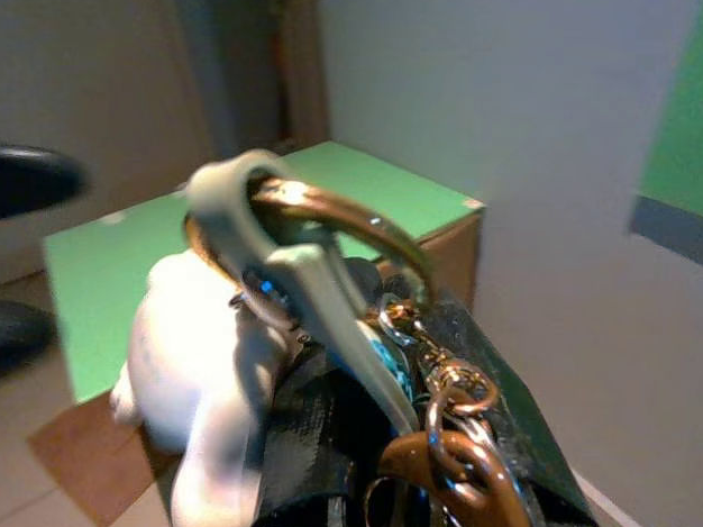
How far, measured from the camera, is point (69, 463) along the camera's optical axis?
98.1cm

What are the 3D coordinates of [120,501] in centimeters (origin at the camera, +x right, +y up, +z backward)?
(-45.0, -46.4, -88.7)

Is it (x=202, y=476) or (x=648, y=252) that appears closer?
(x=202, y=476)

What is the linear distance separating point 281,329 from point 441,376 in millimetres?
26

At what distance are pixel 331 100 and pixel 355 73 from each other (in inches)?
4.49

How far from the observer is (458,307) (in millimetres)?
74

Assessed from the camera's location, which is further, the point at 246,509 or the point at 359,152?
the point at 359,152

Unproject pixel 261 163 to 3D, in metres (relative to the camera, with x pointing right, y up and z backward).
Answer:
(-0.013, 0.014, -0.062)

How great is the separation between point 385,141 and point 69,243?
0.582 metres

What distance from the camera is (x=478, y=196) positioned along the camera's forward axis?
645 millimetres

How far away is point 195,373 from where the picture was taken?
69 millimetres

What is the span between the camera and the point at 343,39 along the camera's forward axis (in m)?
0.799

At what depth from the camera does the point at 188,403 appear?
68 mm

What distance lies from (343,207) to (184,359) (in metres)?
0.034

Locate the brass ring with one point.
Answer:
(325, 217)

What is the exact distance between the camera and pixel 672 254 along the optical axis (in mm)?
439

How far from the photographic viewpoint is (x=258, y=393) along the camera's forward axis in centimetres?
7.0

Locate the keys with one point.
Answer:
(359,364)
